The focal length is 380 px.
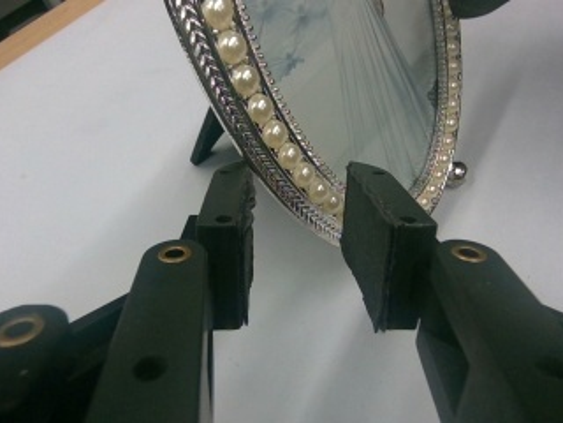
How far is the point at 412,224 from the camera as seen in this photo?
7.7 centimetres

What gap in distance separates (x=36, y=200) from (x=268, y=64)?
186 millimetres

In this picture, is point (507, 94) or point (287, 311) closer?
point (287, 311)

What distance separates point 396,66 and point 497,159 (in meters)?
0.094

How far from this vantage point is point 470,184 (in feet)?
0.615

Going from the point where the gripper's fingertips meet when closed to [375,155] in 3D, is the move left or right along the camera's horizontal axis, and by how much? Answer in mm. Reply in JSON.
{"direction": "right", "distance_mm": 30}

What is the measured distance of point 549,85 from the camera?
0.224m

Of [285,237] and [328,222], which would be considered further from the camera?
[285,237]

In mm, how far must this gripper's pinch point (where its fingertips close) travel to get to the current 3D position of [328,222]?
13

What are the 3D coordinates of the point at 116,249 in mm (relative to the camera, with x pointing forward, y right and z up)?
(189, -82, -19)

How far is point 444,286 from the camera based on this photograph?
69 millimetres

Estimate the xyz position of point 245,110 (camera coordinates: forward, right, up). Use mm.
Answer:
(91, -9, 24)

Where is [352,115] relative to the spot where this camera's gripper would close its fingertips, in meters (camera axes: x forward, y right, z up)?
(0.013, 0.020, 0.026)

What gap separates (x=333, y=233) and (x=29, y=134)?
24.1 centimetres

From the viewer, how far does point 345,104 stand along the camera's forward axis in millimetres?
117

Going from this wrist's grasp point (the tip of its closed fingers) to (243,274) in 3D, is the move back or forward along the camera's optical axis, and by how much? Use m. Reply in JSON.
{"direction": "back", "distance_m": 0.026}

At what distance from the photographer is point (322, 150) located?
112 mm

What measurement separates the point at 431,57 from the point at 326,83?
0.070 m

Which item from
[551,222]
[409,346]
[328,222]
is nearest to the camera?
[328,222]

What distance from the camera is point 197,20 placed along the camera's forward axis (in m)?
0.084

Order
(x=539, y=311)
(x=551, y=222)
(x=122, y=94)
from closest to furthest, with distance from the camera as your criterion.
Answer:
(x=539, y=311) < (x=551, y=222) < (x=122, y=94)

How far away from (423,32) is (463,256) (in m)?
0.107

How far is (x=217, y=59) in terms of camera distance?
0.281ft

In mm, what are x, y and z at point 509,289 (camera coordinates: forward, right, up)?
(65, 39, -13)

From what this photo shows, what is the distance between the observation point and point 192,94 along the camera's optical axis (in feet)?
0.851

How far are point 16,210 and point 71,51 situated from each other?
0.565 ft
